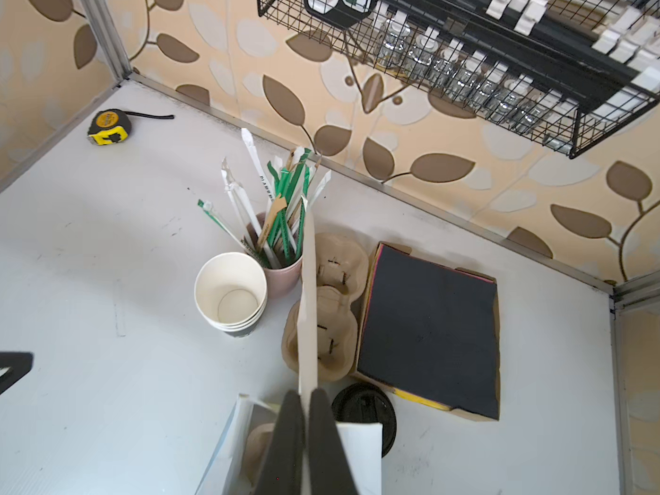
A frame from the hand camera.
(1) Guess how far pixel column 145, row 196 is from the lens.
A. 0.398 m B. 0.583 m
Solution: B
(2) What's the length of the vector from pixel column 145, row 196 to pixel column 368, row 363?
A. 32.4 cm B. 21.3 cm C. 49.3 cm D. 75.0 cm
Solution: C
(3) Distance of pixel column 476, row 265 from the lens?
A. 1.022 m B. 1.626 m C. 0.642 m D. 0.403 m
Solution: C
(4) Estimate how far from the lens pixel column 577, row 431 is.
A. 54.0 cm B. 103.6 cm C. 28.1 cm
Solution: A
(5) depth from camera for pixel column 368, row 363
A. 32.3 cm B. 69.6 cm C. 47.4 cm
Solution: C
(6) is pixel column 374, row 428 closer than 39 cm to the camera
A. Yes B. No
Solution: A
